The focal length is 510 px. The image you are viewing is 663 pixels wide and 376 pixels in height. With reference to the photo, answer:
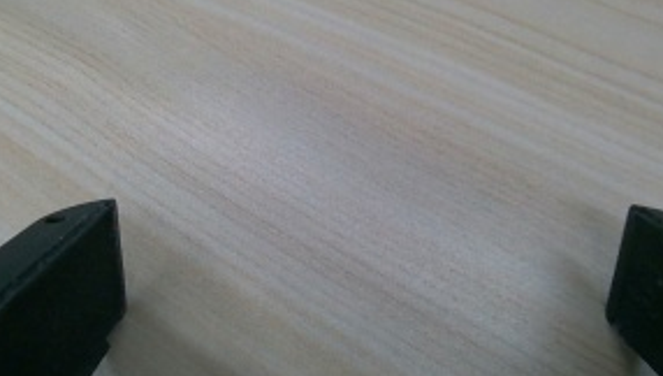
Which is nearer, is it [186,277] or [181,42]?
[186,277]

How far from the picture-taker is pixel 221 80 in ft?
0.40

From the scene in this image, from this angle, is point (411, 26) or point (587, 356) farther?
point (411, 26)

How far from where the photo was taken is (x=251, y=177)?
109 millimetres

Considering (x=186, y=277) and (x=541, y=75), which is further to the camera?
(x=541, y=75)

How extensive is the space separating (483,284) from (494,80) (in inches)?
2.03

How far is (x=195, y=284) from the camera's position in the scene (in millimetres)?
99

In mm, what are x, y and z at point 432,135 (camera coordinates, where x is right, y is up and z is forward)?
(23, 12, 116)

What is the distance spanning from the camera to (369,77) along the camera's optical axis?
12.2cm

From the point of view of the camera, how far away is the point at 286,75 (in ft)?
0.40

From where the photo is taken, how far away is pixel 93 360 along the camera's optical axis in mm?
77

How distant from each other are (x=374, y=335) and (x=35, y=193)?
77mm

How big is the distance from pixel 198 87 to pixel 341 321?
0.211ft

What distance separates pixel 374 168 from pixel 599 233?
0.05m

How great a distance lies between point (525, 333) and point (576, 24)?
0.08 meters

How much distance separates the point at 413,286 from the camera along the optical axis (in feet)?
0.33

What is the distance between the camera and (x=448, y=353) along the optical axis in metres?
0.10

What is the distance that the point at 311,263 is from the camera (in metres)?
0.10

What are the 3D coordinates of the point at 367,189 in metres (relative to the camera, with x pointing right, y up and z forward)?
(0.008, 0.000, 0.109)

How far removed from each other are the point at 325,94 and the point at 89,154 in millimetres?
55

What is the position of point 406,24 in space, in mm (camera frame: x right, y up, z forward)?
(19, 42, 130)
